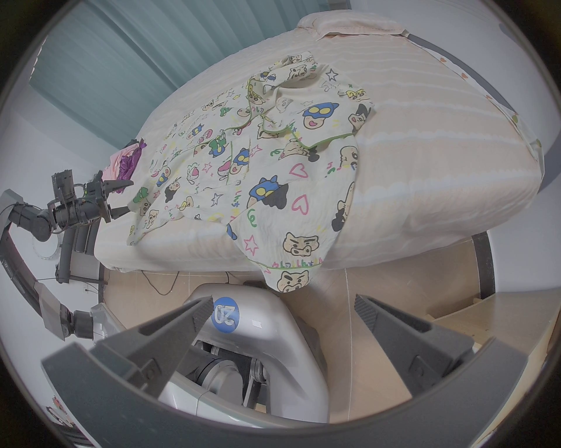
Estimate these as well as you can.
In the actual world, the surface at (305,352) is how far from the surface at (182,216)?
about 40.8cm
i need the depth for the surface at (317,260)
about 19.2cm
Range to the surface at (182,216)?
about 24.9cm
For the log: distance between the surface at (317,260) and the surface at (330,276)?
about 39.0cm
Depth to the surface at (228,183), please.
about 22.5cm
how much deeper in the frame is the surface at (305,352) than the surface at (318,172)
about 11.9cm
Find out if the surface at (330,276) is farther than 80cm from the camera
no
